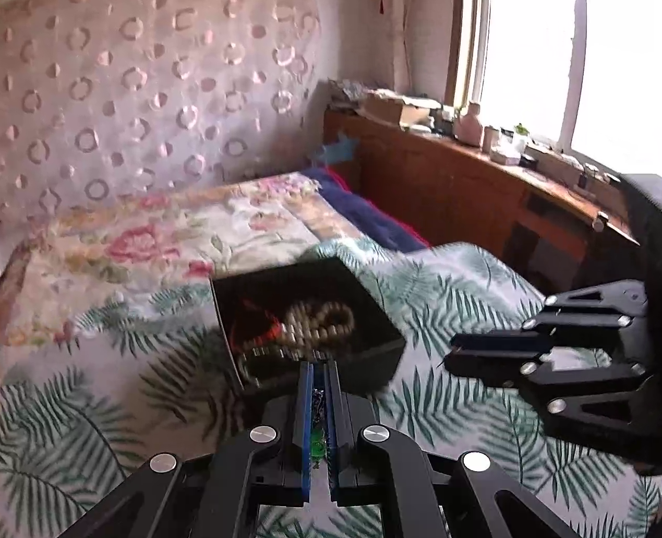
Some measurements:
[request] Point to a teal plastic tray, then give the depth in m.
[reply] I can't find the teal plastic tray in this picture.
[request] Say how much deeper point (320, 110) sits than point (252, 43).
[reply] About 0.51 meters
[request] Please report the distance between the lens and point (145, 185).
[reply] About 1.71 meters
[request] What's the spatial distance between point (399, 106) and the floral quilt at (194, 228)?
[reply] About 1.26 meters
